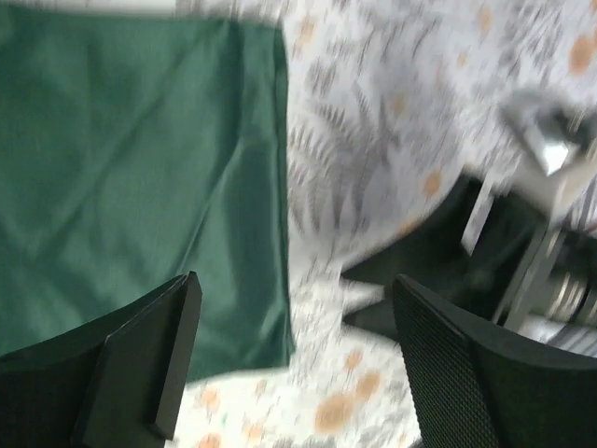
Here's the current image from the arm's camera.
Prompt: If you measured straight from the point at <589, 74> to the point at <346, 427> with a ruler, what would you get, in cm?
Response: 45.4 cm

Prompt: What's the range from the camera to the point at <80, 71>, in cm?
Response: 21.2 cm

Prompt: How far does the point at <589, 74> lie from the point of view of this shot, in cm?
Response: 43.5 cm

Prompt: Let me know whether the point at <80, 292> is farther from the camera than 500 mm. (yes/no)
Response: no

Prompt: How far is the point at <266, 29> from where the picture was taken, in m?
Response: 0.253 m

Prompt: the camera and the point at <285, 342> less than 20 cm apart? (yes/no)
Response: no

